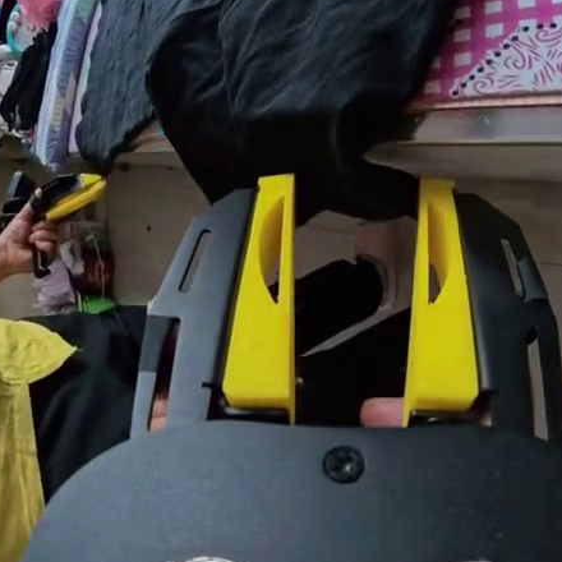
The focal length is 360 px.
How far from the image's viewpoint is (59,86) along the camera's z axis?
682 mm

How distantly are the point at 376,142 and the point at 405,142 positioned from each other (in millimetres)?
12

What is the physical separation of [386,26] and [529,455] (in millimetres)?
137

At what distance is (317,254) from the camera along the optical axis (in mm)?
1076

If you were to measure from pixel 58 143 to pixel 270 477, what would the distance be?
35.88 inches

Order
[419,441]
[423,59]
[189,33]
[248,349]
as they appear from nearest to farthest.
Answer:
[419,441] < [248,349] < [423,59] < [189,33]

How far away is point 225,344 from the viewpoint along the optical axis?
0.256ft

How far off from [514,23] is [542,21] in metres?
0.010

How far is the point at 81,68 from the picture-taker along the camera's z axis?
683mm

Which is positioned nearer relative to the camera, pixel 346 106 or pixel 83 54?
pixel 346 106

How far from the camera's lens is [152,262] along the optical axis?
2.245m

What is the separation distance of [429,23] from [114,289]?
3.195m

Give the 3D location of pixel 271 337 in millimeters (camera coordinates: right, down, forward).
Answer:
(-2, 12, 77)

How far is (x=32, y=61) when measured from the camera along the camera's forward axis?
97.4 cm

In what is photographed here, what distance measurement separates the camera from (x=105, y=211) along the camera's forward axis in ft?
9.908

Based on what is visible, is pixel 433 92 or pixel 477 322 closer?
pixel 477 322

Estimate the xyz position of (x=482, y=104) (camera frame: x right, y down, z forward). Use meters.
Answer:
(0.068, -0.058, 0.098)

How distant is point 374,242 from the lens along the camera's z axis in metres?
0.877

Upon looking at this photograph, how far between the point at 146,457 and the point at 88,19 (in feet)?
3.149

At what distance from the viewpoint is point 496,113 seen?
96 millimetres

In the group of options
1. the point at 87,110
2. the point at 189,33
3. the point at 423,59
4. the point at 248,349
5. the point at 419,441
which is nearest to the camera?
the point at 419,441

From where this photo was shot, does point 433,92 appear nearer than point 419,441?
No

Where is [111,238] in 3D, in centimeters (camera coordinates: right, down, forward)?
(-143.9, -29.6, 290.5)
